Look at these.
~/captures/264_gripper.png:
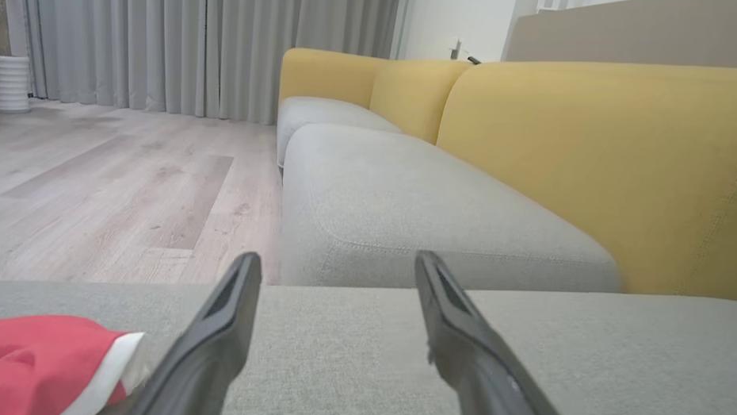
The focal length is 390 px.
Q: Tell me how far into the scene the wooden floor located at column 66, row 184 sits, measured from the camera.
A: ~139.7 cm
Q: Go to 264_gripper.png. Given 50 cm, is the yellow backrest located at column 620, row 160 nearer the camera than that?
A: no
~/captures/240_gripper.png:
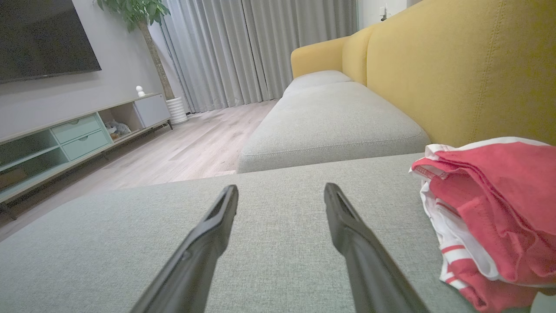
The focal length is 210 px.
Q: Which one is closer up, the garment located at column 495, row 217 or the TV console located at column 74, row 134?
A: the garment
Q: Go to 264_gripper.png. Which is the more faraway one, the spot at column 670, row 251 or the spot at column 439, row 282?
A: the spot at column 670, row 251
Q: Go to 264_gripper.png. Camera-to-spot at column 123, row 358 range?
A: ~17.0 cm
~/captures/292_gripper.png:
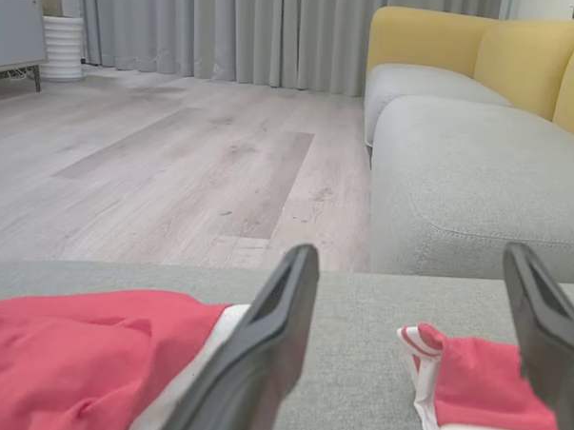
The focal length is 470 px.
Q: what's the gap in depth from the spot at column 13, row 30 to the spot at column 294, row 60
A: ~105.2 cm
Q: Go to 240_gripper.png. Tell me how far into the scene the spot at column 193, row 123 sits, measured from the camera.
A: ~302.6 cm
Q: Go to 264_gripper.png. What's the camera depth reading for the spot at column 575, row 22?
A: ~141.1 cm
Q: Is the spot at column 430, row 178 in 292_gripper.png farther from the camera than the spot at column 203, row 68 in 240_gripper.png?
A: no
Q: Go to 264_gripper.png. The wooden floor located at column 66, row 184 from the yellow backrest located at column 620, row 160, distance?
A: ~176.5 cm
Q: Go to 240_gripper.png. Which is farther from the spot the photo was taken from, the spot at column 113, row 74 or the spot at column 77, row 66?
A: the spot at column 113, row 74
